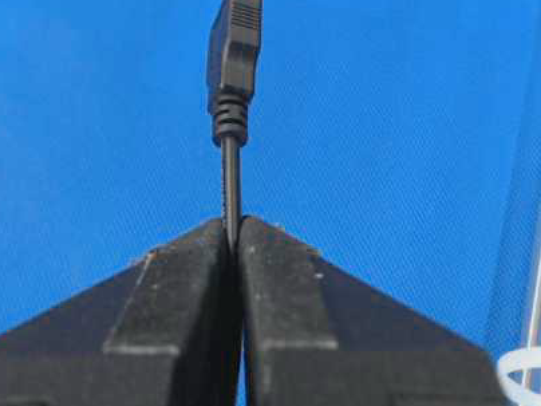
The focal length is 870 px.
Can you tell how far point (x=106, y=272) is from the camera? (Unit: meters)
0.266 m.
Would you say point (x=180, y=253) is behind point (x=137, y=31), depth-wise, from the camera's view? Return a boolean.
False
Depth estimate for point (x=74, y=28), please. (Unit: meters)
0.308 m.
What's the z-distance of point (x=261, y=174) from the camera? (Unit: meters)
0.284 m.
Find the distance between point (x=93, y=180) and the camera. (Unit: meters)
0.281 m.
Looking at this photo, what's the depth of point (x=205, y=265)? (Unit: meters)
0.114 m.
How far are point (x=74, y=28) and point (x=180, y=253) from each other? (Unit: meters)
0.211 m.
